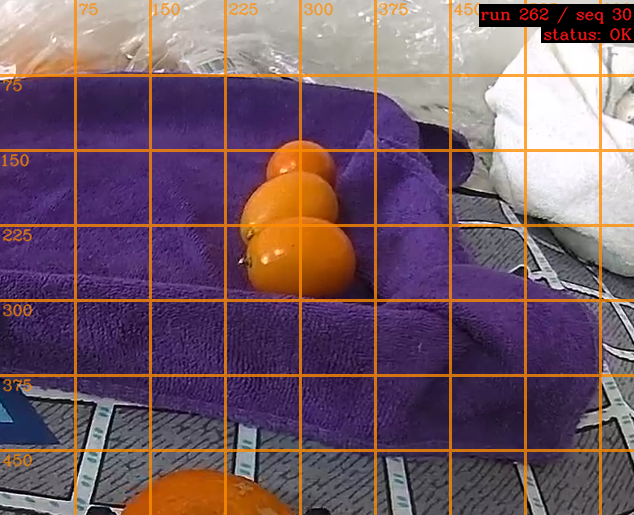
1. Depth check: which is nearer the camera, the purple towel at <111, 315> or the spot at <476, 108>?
The purple towel at <111, 315>.
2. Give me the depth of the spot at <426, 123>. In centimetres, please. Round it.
30 cm.
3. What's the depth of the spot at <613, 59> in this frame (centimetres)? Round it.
28 cm.
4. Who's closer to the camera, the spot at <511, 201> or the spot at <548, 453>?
The spot at <548, 453>.
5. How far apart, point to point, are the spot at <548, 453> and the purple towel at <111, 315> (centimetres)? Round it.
14 cm.
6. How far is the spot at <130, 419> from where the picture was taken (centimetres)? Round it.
14 cm.
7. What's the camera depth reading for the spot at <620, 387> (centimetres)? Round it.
18 cm.
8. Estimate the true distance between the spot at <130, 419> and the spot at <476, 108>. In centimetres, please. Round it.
34 cm.
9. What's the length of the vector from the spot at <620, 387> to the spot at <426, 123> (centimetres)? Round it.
18 cm.
